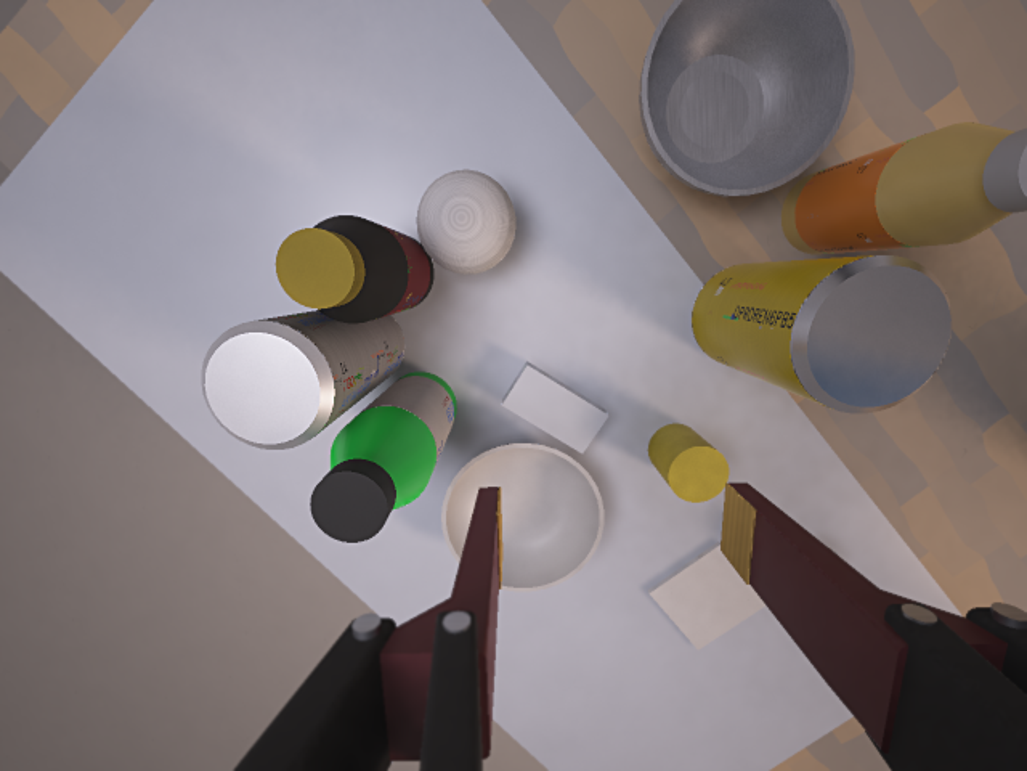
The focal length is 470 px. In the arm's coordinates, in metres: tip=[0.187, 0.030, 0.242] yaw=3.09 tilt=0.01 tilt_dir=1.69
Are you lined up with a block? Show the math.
Block: pixel (554, 407)
Spot straight below the gripper: (558, 387)
Error right in the image ≈ -0.003 m
Error up in the image ≈ -0.013 m
Image right, in the arm's axes = (cos(yaw), sin(yaw)) = (cos(3.09), sin(3.09)) = (-0.999, 0.052)
Image up, in the arm's axes = (-sin(yaw), cos(yaw)) = (-0.052, -0.999)
Move = error right * image right + error up * image up = -0.003 * (-0.999, 0.052) + (-0.013) * (-0.052, -0.999) = (0.004, 0.013) m
Target = tip + move = (0.187, 0.030) + (0.004, 0.013) = (0.191, 0.043) m
Distance to move = sqrt(0.004^2 + 0.013^2) = 0.014 m
Lined up (within 0.02 m)? 0.014 < 0.02, so yes
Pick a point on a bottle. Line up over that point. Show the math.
Bottle: pixel (384, 456)
Spot straight below the gripper: (558, 387)
Error right in the image ≈ -0.084 m
Error up in the image ≈ -0.003 m
Image right, in the arm's axes = (cos(yaw), sin(yaw)) = (cos(3.09), sin(3.09)) = (-0.999, 0.052)
Image up, in the arm's axes = (-sin(yaw), cos(yaw)) = (-0.052, -0.999)
Move = error right * image right + error up * image up = -0.084 * (-0.999, 0.052) + (-0.003) * (-0.052, -0.999) = (0.084, -0.001) m
Target = tip + move = (0.187, 0.030) + (0.084, -0.001) = (0.271, 0.029) m
Distance to move = sqrt(0.084^2 + (-0.001)^2) = 0.084 m
Already lined up (within 0.02 m)? 0.084 >= 0.02, so no
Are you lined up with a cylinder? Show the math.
Cylinder: pixel (687, 463)
Spot straight below the gripper: (558, 387)
Error right in the image ≈ 0.075 m
Error up in the image ≈ -0.041 m
Image right, in the arm's axes = (cos(yaw), sin(yaw)) = (cos(3.09), sin(3.09)) = (-0.999, 0.052)
Image up, in the arm's axes = (-sin(yaw), cos(yaw)) = (-0.052, -0.999)
Move = error right * image right + error up * image up = 0.075 * (-0.999, 0.052) + (-0.041) * (-0.052, -0.999) = (-0.073, 0.045) m
Target = tip + move = (0.187, 0.030) + (-0.073, 0.045) = (0.114, 0.075) m
Distance to move = sqrt((-0.073)^2 + 0.045^2) = 0.086 m
Lined up (within 0.02 m)? 0.086 >= 0.02, so no
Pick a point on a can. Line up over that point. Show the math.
Can: pixel (828, 326)
Spot straight below the gripper: (558, 387)
Error right in the image ≈ 0.100 m
Error up in the image ≈ 0.048 m
Image right, in the arm's axes = (cos(yaw), sin(yaw)) = (cos(3.09), sin(3.09)) = (-0.999, 0.052)
Image up, in the arm's axes = (-sin(yaw), cos(yaw)) = (-0.052, -0.999)
Move = error right * image right + error up * image up = 0.100 * (-0.999, 0.052) + 0.048 * (-0.052, -0.999) = (-0.102, -0.043) m
Target = tip + move = (0.187, 0.030) + (-0.102, -0.043) = (0.085, -0.013) m
Distance to move = sqrt((-0.102)^2 + (-0.043)^2) = 0.111 m
Already lined up (within 0.02 m)? 0.111 >= 0.02, so no
